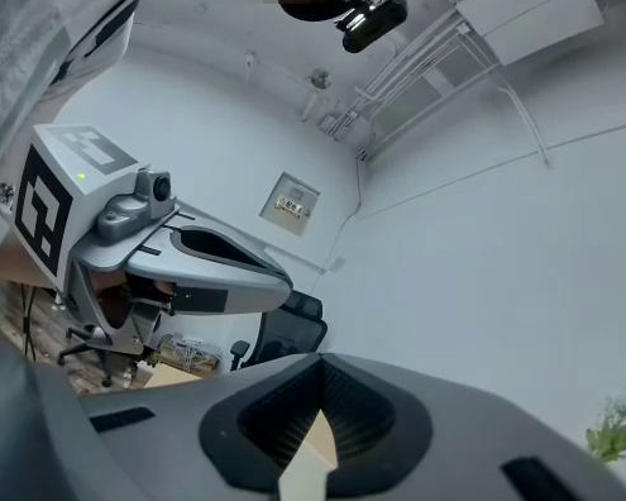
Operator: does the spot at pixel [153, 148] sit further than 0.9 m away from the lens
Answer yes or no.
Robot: yes
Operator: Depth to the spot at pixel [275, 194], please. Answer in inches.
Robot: About 77.4 in.
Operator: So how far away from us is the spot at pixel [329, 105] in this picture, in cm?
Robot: About 193.8 cm from the camera.
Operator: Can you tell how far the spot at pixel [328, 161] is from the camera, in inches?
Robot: Roughly 87.1 in.
